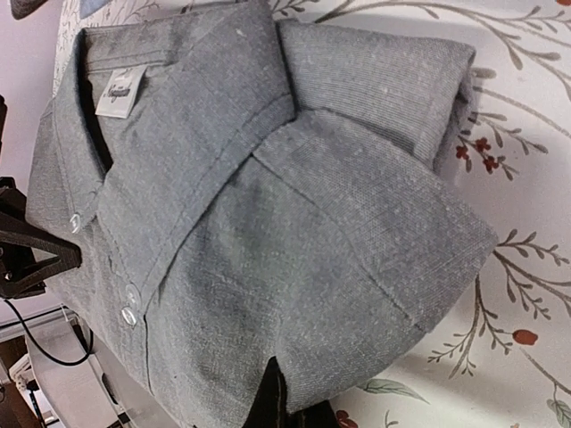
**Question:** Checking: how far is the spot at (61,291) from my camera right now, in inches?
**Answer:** 7.9in

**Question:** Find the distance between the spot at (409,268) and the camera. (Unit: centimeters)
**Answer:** 6.6cm

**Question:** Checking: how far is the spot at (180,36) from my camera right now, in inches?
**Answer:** 3.9in

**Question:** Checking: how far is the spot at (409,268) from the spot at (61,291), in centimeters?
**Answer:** 26.0cm

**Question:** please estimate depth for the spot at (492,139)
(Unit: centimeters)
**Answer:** 6.7cm

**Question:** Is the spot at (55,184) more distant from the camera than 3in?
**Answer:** Yes

